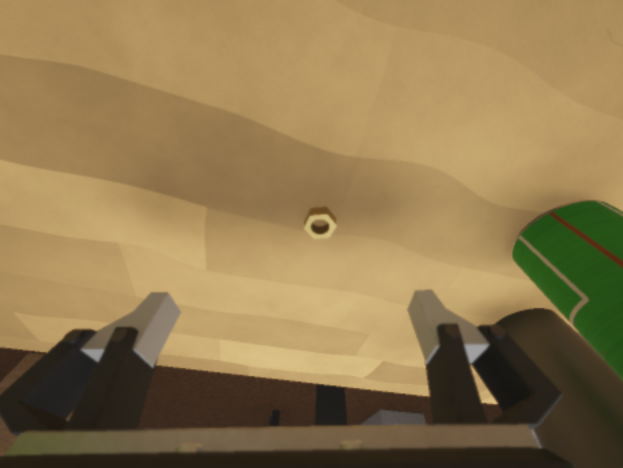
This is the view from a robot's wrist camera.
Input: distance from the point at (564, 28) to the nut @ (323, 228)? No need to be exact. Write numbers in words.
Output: One hundred twenty-five millimetres
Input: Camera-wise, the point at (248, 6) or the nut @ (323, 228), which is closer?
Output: The point at (248, 6)
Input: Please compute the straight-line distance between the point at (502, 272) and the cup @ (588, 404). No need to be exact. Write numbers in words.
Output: Eighty-five millimetres
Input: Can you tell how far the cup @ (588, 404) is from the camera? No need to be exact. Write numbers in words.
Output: One hundred thirty-two millimetres
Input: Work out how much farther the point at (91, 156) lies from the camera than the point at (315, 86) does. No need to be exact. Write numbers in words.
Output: Twenty-three millimetres
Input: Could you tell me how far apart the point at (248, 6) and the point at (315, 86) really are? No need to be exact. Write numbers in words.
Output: Thirty-three millimetres
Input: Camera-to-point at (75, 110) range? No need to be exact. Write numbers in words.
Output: One hundred nine millimetres
